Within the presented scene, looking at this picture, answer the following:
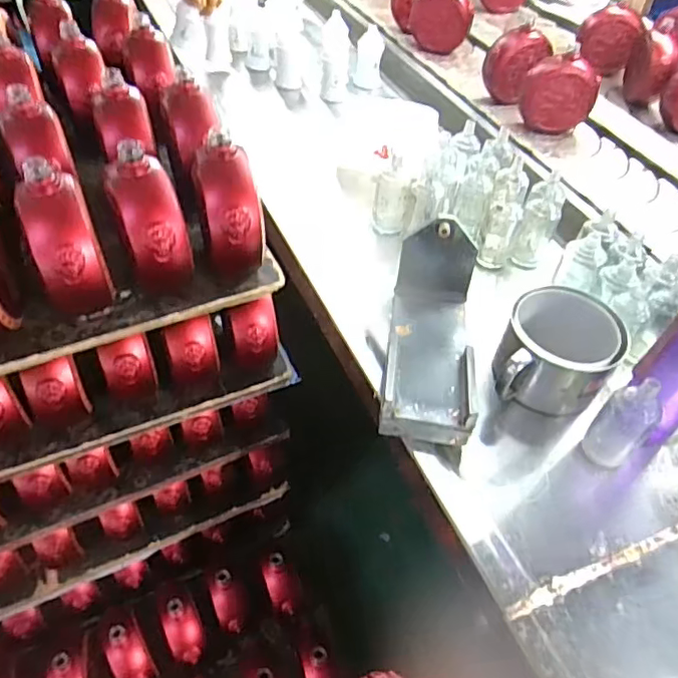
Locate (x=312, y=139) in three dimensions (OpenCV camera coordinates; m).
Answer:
(-0.052, -0.389, 1.148)

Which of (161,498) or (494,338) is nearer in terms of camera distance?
(494,338)

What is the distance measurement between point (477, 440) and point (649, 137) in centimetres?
94.1

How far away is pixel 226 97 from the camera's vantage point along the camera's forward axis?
4.258 ft

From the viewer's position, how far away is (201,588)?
1061 mm

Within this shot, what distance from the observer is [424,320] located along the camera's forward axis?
2.632ft

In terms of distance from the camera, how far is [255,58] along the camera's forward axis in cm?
133.3

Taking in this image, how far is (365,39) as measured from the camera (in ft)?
4.223

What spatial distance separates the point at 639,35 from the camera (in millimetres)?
1258

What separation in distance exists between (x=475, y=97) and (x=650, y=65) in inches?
13.87

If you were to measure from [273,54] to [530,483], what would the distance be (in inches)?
44.29

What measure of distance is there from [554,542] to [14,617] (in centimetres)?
85.5

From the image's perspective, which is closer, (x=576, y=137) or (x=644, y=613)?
(x=644, y=613)

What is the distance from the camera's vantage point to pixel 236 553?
3.689ft

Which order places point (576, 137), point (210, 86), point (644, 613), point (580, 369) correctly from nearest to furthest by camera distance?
point (644, 613) < point (580, 369) < point (576, 137) < point (210, 86)

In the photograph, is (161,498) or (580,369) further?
(161,498)

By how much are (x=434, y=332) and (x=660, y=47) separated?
0.887 metres

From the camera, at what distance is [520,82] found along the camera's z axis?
1.178 meters

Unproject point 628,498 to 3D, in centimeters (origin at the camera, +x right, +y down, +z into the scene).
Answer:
(31.6, 17.5, 64.2)

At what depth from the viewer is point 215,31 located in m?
1.285

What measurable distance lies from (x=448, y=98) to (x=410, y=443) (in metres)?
0.858

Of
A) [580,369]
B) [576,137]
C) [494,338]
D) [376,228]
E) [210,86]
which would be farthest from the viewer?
[210,86]

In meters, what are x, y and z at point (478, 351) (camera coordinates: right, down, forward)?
(0.181, 0.016, 0.760)
